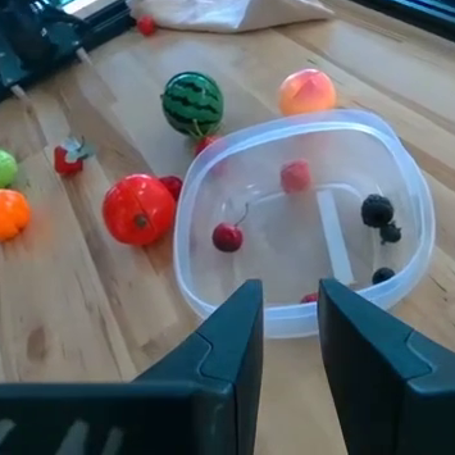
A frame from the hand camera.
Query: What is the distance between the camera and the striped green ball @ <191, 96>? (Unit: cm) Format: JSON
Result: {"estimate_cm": 39.7}
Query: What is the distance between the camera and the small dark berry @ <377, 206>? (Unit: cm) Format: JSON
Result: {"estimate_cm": 30.4}
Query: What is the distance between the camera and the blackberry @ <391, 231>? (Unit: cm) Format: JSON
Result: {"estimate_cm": 30.2}
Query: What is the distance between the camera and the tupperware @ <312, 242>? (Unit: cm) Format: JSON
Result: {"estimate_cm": 32.4}
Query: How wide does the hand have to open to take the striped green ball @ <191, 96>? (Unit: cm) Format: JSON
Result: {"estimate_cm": 5.7}
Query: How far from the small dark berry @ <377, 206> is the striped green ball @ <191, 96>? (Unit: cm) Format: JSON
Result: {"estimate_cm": 20.7}
